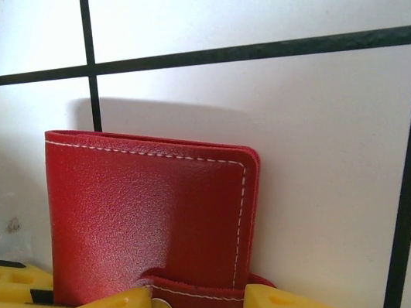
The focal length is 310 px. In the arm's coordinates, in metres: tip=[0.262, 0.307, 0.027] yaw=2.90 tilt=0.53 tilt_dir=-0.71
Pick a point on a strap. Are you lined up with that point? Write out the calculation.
Strap: at (199, 297)
Where the gripper would land: (198, 301)
Offset right in the image: about 0.000 m
Offset up in the image: about 0.001 m
Image right, in the arm's axes = (cos(yaw), sin(yaw)) = (cos(2.90), sin(2.90)) = (-0.971, 0.239)
Image up, in the arm's axes = (-sin(yaw), cos(yaw)) = (-0.239, -0.971)
Move = offset right * image right + offset up * image up = 0.000 * (-0.971, 0.239) + 0.001 * (-0.239, -0.971) = (0.000, -0.001) m
Goal = tip + move = (0.262, 0.307) + (0.000, -0.001) = (0.262, 0.306) m
Length of the move = sqrt(0.000^2 + (-0.001)^2) = 0.001 m
Lined up (within 0.02 m)? 0.001 < 0.02, so yes
